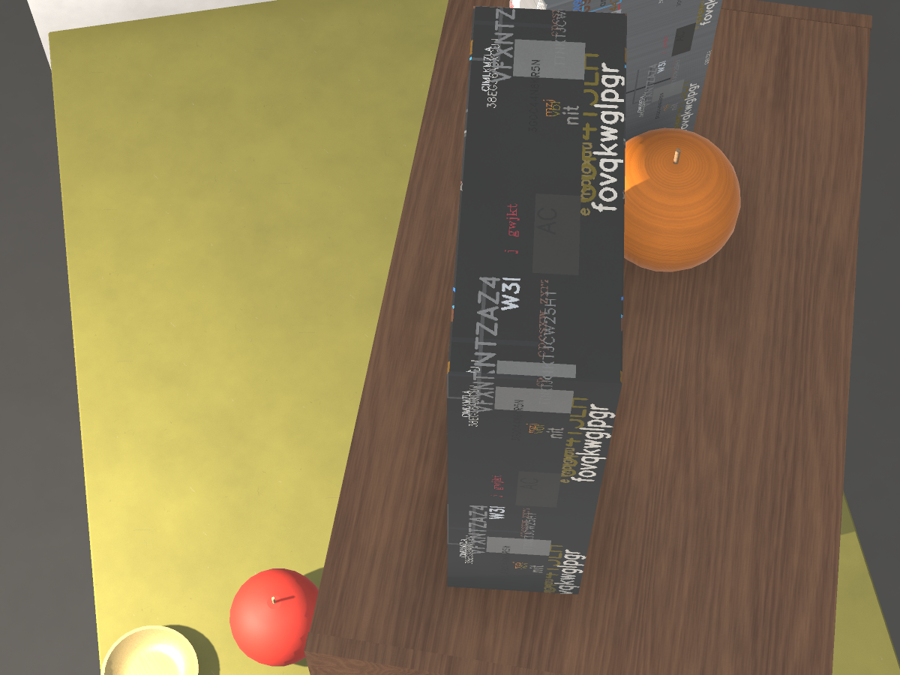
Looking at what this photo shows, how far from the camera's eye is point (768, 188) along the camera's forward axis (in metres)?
0.886

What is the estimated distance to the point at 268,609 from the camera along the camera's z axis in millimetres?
1369

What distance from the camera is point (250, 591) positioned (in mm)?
1383

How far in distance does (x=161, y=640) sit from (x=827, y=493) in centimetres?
78.9

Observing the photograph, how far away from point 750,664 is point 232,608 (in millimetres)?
718

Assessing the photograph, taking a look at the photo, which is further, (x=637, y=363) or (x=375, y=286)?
(x=375, y=286)

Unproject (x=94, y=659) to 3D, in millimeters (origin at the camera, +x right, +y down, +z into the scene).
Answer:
(-478, 434, 2185)

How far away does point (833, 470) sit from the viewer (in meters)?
0.805

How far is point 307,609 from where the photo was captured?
137.8 cm

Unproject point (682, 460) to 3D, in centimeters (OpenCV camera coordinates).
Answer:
(11.6, 6.1, 80.8)

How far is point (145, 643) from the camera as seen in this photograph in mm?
1427

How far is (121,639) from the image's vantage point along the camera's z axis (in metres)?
1.418

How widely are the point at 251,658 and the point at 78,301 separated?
0.423 metres

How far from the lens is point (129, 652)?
1.423 meters

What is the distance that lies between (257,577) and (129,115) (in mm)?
566

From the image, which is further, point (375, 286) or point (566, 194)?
point (375, 286)
